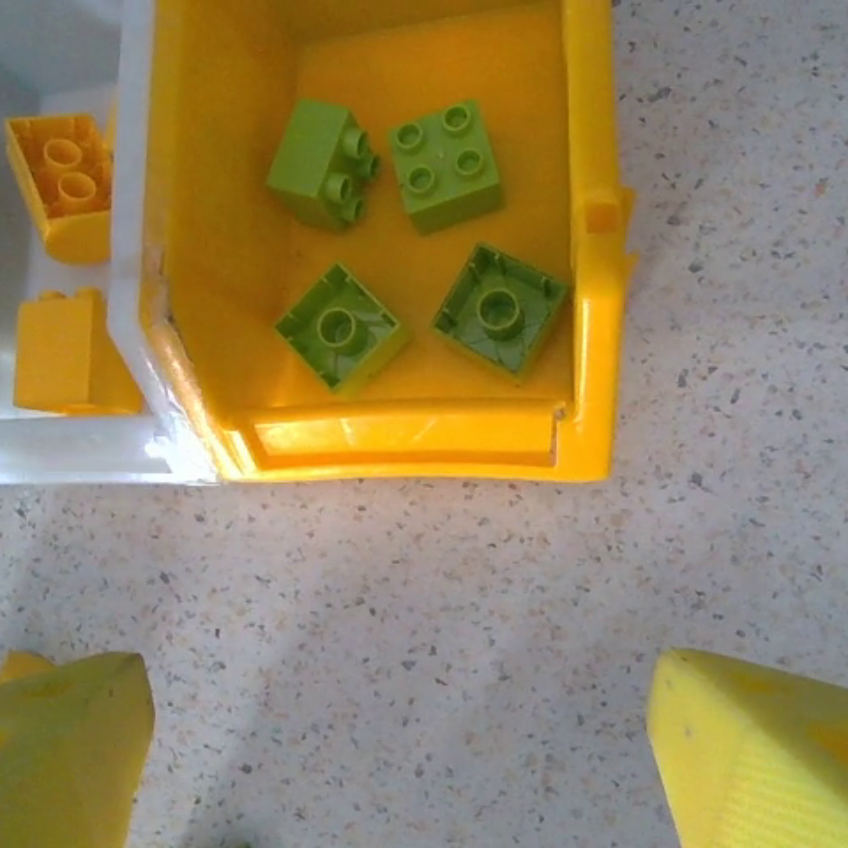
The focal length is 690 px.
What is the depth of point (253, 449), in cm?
20.9
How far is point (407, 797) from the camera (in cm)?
22.7
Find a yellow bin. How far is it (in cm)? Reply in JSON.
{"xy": [230, 260], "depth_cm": 21.0}
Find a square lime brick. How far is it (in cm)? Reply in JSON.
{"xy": [500, 310], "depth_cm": 22.2}
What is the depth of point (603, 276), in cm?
15.2
